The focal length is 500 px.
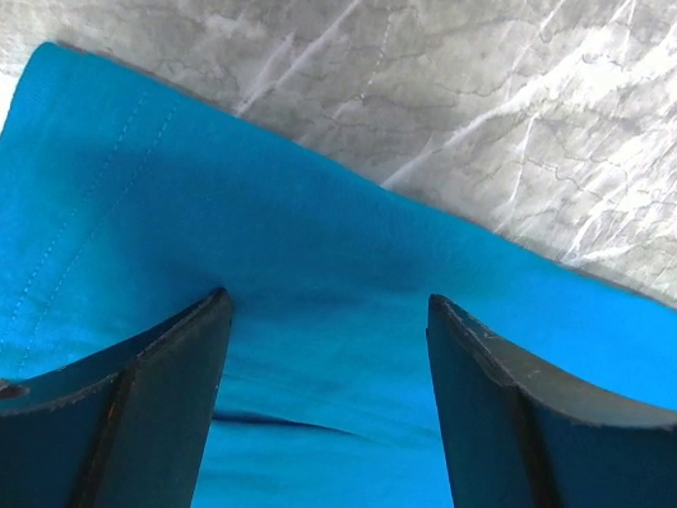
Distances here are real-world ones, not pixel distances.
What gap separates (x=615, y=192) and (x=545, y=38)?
0.064 m

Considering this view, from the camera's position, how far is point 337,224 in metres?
0.147

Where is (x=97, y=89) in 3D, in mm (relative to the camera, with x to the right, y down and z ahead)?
(-55, -37, 113)

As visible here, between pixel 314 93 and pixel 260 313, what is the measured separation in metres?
0.071

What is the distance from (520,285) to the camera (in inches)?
7.02

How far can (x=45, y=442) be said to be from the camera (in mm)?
62

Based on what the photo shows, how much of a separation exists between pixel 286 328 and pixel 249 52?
0.087m

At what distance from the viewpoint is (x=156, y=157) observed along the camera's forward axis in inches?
4.90

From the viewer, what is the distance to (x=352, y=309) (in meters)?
0.169

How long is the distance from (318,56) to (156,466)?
98 mm

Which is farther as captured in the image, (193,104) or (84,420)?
(193,104)

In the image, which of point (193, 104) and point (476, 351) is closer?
point (476, 351)

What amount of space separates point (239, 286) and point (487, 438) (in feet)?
0.292

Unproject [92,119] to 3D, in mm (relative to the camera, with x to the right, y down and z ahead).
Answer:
(-57, -31, 116)

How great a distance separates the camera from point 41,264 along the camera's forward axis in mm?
133

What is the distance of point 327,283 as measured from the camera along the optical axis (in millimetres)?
160

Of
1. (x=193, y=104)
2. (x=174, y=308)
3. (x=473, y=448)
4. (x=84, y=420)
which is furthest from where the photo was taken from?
(x=174, y=308)

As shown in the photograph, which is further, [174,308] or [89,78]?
[174,308]

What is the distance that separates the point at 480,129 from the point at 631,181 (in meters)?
0.065

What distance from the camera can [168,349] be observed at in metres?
0.103

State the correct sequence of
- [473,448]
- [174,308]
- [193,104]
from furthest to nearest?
[174,308]
[193,104]
[473,448]

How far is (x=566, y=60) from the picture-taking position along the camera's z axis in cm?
13.8

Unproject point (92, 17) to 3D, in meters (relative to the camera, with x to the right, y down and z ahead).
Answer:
(-0.053, -0.051, 0.107)
